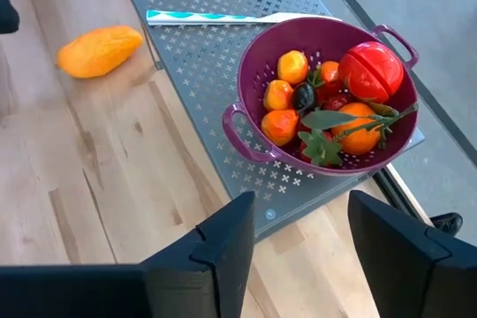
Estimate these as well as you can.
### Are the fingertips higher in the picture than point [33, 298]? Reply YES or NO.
YES

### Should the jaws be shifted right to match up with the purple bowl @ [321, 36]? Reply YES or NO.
YES

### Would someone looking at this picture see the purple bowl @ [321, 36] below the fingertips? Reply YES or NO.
NO

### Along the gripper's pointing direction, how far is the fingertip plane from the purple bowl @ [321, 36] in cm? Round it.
Approx. 20 cm

